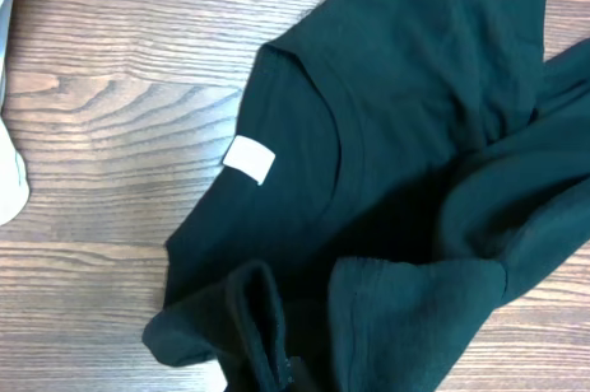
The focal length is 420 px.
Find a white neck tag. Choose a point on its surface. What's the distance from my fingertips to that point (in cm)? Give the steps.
Where the fingertips would meet: at (272, 372), depth ≈ 9.5 cm
White neck tag: at (247, 157), depth ≈ 31.8 cm
Ahead = object depth − fingertip depth = 31.8 − 9.5 = 22.3 cm
Right of the fingertips ≈ -2.1 cm
Down from the fingertips ≈ -8.7 cm
Total distance = √(ahead² + right² + down²) = √(22.3² + (-2.1)² + (-8.7)²) = 24.0 cm
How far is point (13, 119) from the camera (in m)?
0.297
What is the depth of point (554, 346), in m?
0.381
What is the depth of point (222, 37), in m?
0.313
